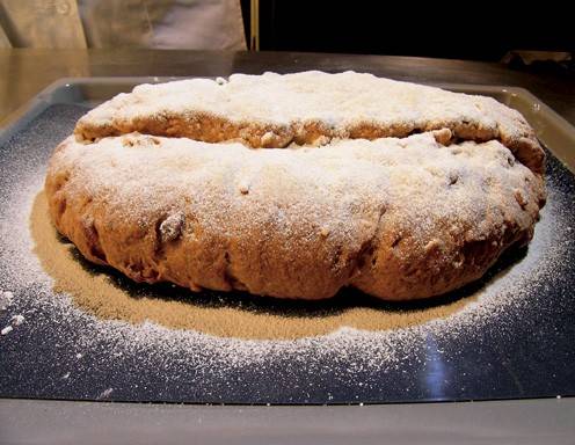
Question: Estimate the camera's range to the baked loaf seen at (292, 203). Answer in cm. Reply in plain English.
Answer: Maybe 44.7 cm.

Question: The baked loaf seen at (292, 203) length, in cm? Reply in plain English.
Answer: Estimated 27.5 cm.

